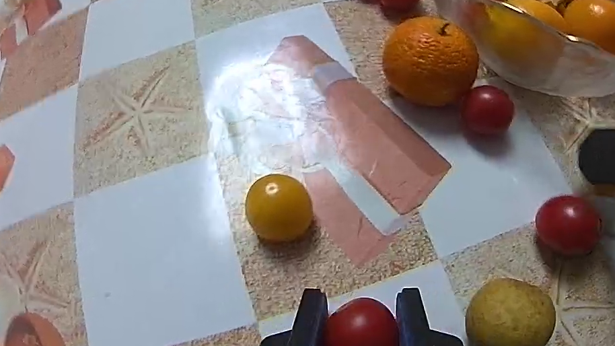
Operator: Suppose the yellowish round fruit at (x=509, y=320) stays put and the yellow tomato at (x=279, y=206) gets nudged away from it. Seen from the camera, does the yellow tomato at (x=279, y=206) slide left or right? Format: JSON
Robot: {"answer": "left"}
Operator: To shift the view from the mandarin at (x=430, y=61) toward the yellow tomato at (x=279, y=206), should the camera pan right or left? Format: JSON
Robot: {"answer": "left"}
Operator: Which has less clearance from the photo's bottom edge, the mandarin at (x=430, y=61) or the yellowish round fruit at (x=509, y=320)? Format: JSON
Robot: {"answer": "the yellowish round fruit"}
